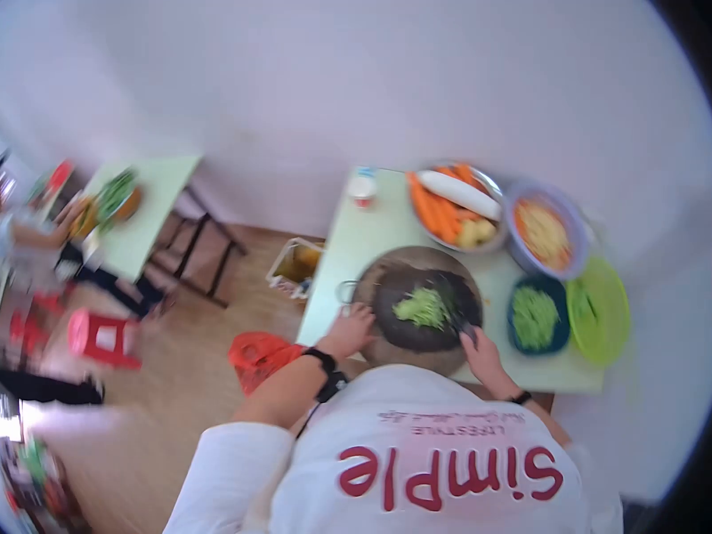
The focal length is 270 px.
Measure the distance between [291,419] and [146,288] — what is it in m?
1.43

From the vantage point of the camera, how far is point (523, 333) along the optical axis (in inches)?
24.10

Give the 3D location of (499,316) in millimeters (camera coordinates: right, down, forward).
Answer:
(375, 128, 631)

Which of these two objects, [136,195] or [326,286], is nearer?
[326,286]

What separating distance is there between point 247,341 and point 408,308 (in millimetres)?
847

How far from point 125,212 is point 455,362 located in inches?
49.90

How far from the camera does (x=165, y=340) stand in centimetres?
121.7

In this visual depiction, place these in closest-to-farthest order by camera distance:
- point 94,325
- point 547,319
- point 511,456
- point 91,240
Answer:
point 511,456
point 547,319
point 91,240
point 94,325

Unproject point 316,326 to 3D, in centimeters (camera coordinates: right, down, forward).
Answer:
(-9.6, 14.6, 65.1)

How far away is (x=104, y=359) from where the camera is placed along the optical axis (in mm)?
1055

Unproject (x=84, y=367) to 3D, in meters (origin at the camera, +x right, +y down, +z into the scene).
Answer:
(-1.702, 0.692, 0.991)

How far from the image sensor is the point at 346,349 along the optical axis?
491mm

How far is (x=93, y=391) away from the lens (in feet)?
3.32

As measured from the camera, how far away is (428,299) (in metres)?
0.64

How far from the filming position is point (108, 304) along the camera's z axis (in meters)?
1.03

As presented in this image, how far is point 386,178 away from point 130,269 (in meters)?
1.32

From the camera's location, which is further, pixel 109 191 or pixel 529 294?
pixel 109 191

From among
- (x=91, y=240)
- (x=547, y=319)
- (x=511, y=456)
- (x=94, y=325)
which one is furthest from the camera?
(x=94, y=325)

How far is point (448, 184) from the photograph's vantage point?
0.68 m

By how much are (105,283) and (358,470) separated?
1482 mm

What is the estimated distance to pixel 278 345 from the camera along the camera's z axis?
1184 millimetres

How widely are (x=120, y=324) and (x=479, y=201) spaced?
6.120 feet

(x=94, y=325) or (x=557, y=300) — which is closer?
(x=557, y=300)
